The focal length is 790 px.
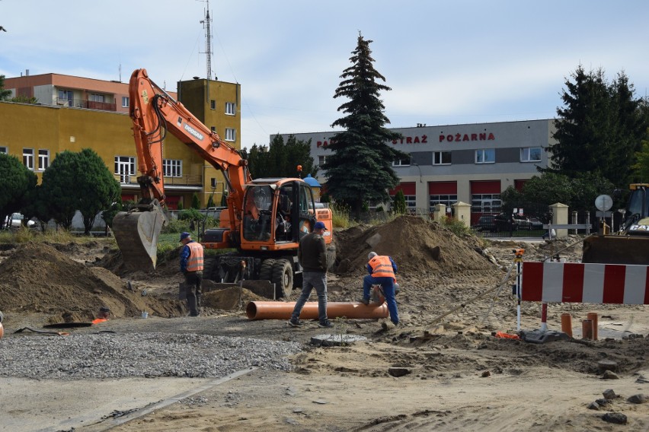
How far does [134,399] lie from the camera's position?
7906mm

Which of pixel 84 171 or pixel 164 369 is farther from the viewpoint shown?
pixel 84 171

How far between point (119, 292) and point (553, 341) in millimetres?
9059

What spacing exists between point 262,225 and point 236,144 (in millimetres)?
49629

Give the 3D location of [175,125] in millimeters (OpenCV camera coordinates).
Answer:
(-3532, -2141, 18703)

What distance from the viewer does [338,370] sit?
30.5 ft

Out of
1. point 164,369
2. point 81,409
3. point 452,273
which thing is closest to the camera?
point 81,409

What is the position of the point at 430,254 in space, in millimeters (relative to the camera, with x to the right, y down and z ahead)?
(3213, 1172, 24016)

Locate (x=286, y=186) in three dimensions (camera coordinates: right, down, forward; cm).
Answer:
(-94, -71, 1917)

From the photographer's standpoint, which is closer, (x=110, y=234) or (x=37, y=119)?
(x=110, y=234)

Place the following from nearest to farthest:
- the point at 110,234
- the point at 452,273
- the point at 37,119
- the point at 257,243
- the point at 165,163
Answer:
the point at 257,243 < the point at 452,273 < the point at 110,234 < the point at 37,119 < the point at 165,163

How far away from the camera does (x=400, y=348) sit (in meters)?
10.6

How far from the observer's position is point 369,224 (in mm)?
30078

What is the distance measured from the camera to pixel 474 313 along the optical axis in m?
15.4

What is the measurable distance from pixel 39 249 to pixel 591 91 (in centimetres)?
3992

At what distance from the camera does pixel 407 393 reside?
26.2 feet

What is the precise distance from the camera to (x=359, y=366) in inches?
373

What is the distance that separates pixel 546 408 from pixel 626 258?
886 cm

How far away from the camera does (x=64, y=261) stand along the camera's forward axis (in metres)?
16.8

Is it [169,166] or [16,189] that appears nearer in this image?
[16,189]

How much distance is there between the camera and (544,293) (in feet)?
35.1

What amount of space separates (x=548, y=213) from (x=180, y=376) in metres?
35.9

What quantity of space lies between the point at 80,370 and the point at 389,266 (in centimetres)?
571
